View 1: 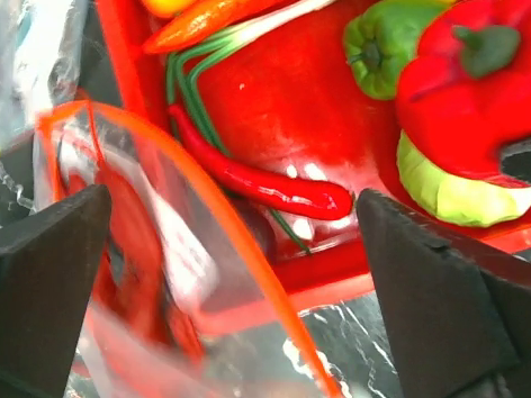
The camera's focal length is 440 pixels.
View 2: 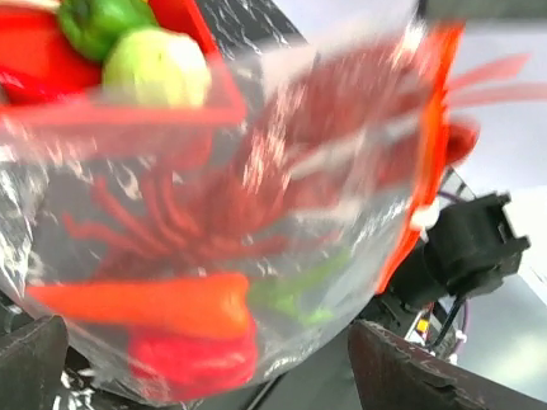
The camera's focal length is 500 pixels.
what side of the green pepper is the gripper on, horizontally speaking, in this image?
right
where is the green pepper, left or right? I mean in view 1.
right
